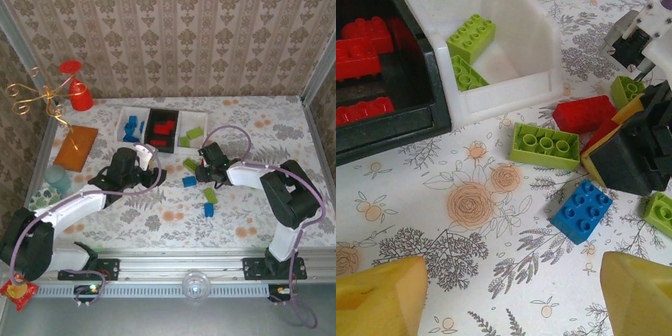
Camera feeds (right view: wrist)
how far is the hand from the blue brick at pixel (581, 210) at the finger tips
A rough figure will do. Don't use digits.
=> One hundred fifty millimetres
